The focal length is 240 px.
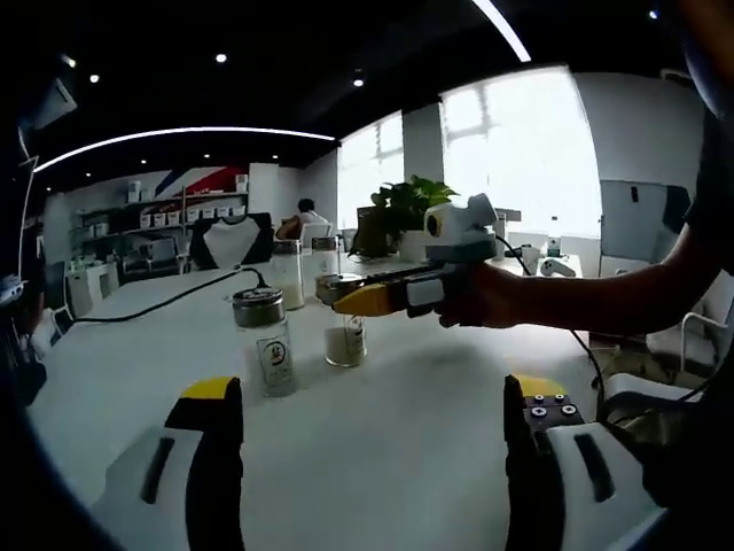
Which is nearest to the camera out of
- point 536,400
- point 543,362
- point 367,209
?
point 536,400

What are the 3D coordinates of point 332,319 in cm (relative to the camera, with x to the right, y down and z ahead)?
(-4.0, 4.2, 22.1)

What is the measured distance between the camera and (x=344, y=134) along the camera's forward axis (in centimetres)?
382.2

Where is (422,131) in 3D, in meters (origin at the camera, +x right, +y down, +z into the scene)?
(0.607, -1.822, 2.643)

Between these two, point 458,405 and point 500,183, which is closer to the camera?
point 458,405

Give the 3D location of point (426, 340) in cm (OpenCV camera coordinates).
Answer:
(6.3, 8.0, 28.5)

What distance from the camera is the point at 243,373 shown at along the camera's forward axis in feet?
0.66

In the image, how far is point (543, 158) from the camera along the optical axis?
1.68m

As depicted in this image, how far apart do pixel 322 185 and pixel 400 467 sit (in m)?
5.03

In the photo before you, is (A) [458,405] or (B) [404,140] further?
(B) [404,140]

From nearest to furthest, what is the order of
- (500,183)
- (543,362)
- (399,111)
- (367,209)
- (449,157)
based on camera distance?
(543,362) → (367,209) → (500,183) → (449,157) → (399,111)

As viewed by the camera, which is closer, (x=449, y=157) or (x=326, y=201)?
(x=449, y=157)

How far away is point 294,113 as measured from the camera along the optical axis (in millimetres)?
3107

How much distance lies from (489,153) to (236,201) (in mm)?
4567

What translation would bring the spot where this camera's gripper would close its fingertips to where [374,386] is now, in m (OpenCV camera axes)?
(0.002, 0.048, 0.073)

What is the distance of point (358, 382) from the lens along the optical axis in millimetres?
203

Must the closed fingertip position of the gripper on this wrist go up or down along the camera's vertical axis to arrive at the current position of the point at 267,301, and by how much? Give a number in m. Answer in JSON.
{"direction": "up", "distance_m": 0.031}

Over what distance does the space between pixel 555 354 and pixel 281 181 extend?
5.60 meters

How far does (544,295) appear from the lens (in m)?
0.21

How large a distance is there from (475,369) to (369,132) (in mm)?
4070

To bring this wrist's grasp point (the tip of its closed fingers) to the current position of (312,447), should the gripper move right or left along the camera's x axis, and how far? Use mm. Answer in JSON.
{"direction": "left", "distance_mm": 38}

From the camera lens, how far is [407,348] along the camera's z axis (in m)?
0.27

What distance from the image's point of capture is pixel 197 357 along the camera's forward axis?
0.714ft

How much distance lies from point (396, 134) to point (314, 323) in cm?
346.1

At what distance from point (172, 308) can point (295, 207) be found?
17.036 ft

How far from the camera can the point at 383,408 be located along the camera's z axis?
0.17 metres

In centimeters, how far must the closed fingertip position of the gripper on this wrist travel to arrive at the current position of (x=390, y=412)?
6.7
